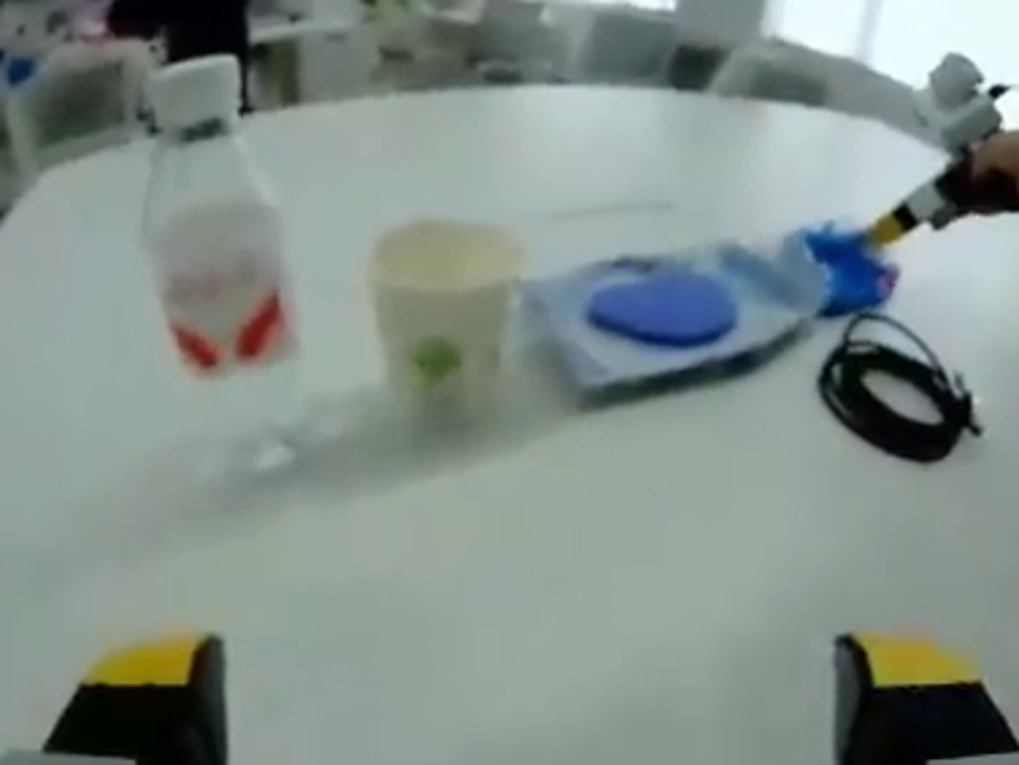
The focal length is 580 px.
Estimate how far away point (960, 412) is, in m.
0.296
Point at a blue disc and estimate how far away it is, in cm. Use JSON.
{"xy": [668, 306], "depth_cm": 35.6}
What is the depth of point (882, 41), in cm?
176.5
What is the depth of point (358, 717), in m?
0.165
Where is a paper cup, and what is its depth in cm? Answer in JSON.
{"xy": [444, 277], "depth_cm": 23.6}
